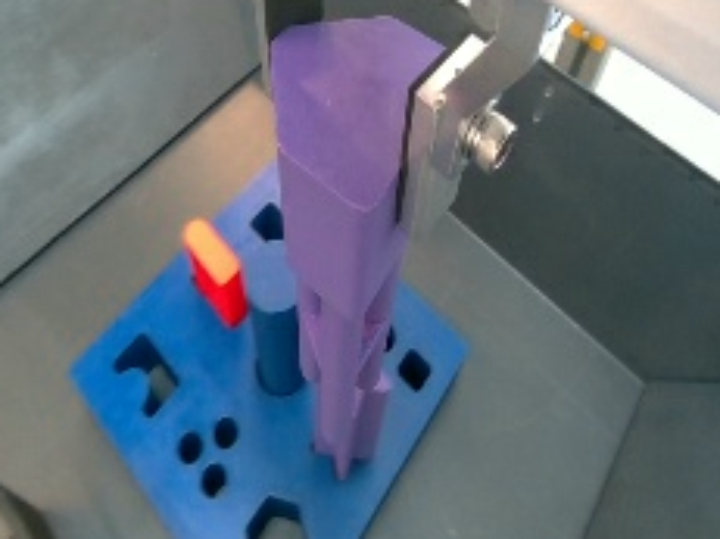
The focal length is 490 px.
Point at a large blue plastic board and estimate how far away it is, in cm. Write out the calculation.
Location: (229, 468)
Edge pixels: (109, 331), (385, 494)
Size in pixels = √((385 − 109)² + (494 − 331)²) = 321 px
True size ≈ 23.8 cm
Distance = focal length × true size / size in pixels = 490 × 23.8 / 321 = 36.3 cm
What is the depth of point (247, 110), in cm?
57.7
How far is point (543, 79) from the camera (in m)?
0.41
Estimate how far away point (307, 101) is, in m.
0.13
